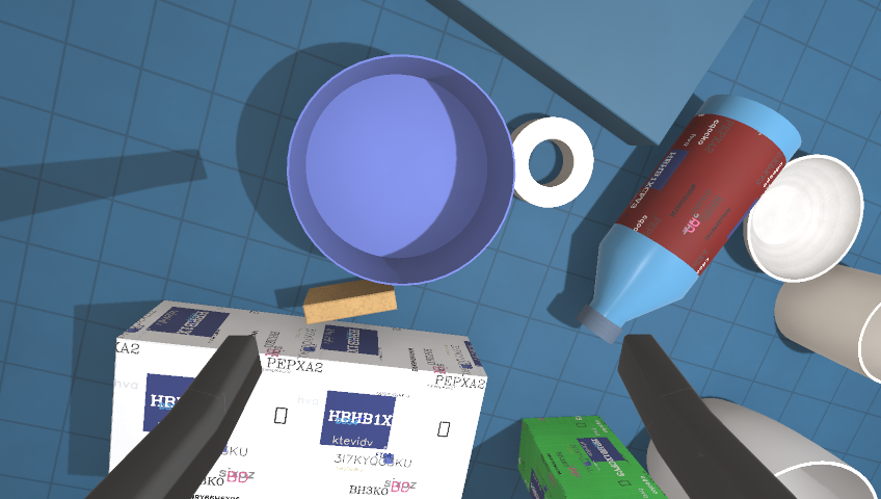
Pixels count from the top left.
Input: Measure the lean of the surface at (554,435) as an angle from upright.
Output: 0°.
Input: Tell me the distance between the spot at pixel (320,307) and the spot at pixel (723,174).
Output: 263 millimeters.
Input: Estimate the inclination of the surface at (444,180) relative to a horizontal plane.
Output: 0°.
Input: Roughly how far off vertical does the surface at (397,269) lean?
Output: 2°.
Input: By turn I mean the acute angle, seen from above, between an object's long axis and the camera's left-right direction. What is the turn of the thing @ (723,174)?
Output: 55°.
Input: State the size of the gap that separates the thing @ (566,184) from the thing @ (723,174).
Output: 33 millimeters.
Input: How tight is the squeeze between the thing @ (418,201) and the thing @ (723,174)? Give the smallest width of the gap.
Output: 84 millimeters.
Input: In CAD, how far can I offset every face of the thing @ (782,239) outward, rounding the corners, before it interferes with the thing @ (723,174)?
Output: 9 millimeters.
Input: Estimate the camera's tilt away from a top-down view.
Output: 15°.
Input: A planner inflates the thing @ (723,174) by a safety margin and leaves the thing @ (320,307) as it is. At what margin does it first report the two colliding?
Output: 127 millimeters.
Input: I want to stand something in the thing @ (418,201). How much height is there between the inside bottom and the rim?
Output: 56 millimeters.
